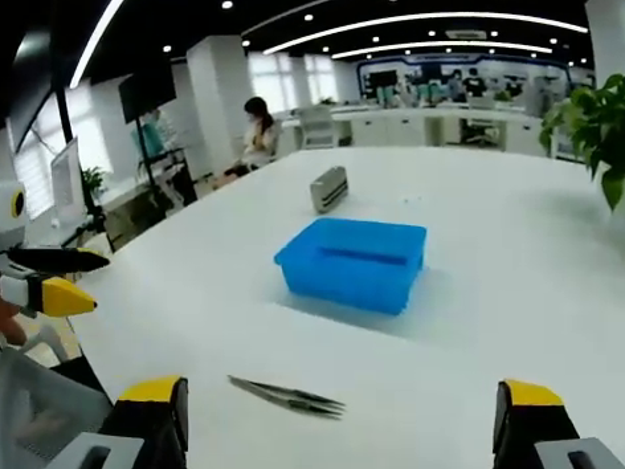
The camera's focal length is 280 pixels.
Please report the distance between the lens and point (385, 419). Around 18.7 centimetres.
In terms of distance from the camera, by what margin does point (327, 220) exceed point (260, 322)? Around 9.4 centimetres.
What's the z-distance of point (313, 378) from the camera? Around 24.0 centimetres.
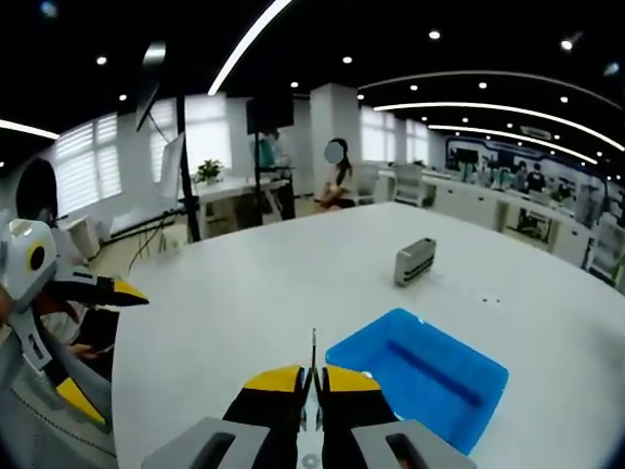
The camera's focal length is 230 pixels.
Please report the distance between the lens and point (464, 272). Around 43.2 centimetres.
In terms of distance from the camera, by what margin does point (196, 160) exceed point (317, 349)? Around 369.2 centimetres.
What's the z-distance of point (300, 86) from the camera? Around 405.9 centimetres.
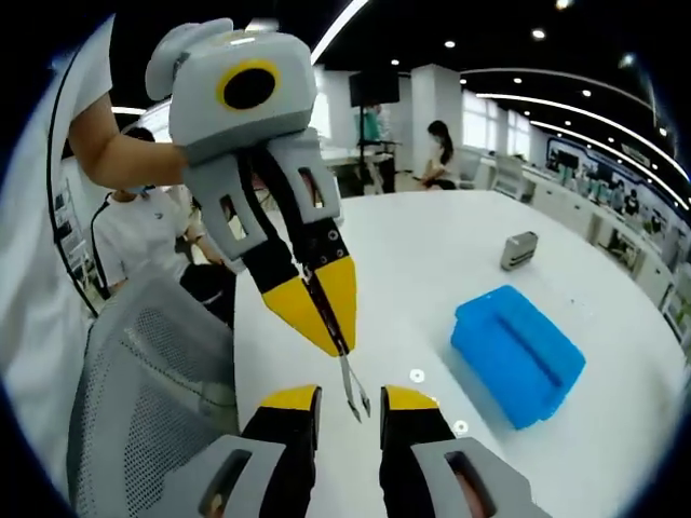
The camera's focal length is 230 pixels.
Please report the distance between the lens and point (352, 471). Around 15.0 centimetres.
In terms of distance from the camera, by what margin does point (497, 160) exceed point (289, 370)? Around 198.6 centimetres.
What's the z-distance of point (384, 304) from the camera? Around 32.9 centimetres.
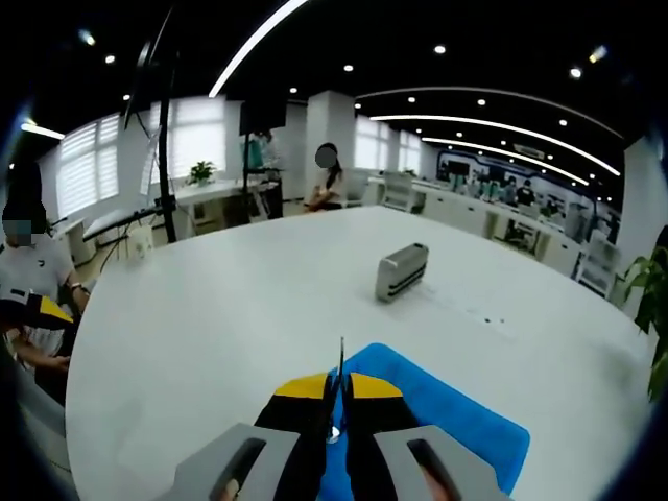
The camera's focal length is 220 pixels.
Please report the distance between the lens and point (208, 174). Around 252.8 centimetres.
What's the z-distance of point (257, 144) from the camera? Around 147.4 centimetres.
